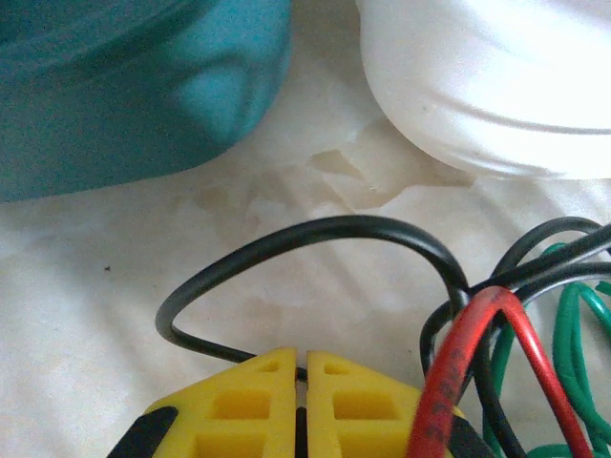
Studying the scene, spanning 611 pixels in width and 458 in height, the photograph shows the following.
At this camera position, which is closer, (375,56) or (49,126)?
(49,126)

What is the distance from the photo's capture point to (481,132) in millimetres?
76

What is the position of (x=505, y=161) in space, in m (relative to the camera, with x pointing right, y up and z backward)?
(0.047, 0.016, -0.084)

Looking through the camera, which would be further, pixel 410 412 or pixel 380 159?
pixel 380 159

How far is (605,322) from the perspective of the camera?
0.306ft

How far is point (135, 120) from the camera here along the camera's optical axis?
71 mm

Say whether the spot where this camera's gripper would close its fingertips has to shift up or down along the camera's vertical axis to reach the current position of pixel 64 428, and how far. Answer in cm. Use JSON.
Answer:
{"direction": "down", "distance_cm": 1.8}

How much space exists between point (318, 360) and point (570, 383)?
0.206 feet

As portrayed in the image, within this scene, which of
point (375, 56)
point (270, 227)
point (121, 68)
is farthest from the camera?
point (270, 227)

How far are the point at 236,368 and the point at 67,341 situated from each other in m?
0.06

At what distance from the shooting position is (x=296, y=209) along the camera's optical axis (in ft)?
0.35

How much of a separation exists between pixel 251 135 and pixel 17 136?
60 millimetres

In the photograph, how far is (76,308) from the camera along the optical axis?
106mm

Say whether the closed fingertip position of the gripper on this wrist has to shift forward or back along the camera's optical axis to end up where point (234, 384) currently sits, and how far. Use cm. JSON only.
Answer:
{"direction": "back", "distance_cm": 2.1}

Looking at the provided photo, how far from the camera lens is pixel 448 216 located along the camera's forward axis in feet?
0.34

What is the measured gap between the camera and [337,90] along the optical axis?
115 mm

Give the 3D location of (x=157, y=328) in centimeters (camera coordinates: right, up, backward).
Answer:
(-3.7, -2.5, -9.7)

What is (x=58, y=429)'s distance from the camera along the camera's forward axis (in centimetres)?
10.0

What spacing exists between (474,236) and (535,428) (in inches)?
1.96

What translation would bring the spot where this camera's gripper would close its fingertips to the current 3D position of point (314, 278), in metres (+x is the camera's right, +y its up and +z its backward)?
(0.003, 0.022, -0.010)

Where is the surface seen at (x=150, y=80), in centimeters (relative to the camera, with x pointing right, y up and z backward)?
(-2.4, 2.4, -6.0)

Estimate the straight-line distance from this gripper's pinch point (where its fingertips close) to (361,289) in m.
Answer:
0.03

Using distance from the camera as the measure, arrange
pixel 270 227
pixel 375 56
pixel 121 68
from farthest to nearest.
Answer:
1. pixel 270 227
2. pixel 375 56
3. pixel 121 68

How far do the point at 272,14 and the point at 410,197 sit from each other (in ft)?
0.19

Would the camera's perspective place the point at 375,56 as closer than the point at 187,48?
No

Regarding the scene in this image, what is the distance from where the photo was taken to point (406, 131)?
94mm

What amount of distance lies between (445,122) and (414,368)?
6.1 centimetres
